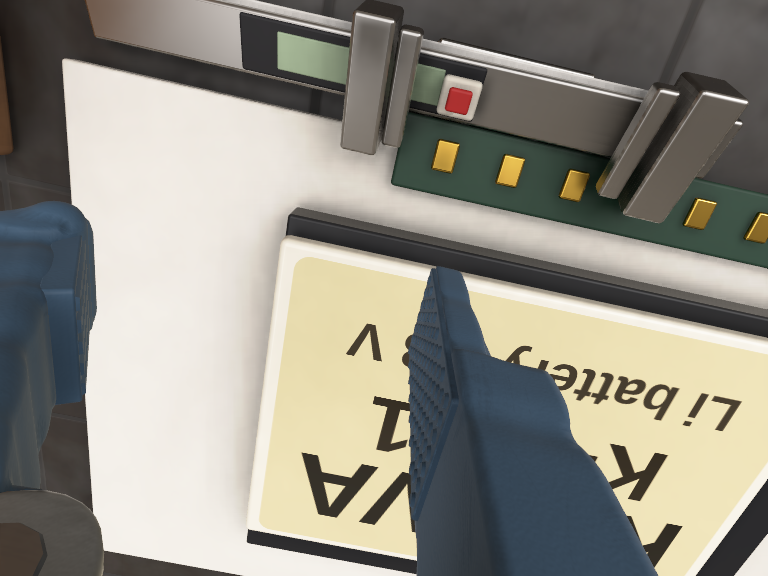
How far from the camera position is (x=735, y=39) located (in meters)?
0.225

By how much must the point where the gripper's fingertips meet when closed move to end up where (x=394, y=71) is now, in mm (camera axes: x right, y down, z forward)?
(-6, -102, 49)

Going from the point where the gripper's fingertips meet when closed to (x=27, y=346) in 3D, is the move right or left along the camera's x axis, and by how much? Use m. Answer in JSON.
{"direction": "left", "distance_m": 0.069}

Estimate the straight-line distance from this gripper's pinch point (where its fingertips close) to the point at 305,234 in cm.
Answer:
11.4

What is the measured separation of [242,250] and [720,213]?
0.267m

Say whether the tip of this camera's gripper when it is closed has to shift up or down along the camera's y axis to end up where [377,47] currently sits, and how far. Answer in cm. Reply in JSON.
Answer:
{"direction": "up", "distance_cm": 10.6}

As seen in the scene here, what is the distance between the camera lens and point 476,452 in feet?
0.204

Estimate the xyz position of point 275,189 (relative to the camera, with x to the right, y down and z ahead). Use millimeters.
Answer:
(-61, -56, 249)

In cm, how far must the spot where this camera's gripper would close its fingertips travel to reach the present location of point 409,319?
9.8

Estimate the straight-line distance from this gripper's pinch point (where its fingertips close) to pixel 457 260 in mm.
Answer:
103

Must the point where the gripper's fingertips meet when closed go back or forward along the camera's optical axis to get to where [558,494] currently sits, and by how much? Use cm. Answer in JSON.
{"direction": "back", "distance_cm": 8.6}

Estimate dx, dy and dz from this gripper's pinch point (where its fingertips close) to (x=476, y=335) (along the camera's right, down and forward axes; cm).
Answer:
(1.0, 0.4, -4.5)

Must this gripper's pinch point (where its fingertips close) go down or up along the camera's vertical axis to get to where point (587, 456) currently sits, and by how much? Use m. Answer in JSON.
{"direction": "down", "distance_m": 0.019}

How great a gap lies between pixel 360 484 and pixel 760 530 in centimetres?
28.1

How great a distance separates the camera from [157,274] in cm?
27.3

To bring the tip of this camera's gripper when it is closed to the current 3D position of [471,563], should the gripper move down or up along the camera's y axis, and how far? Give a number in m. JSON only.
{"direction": "down", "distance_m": 0.027}

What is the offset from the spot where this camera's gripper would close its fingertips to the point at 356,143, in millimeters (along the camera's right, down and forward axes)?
(-24, -76, 68)

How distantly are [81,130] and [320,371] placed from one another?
0.187m

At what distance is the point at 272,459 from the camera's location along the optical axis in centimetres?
28.5

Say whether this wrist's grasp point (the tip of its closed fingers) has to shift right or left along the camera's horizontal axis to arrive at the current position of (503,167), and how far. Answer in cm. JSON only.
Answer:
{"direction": "right", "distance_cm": 5.1}
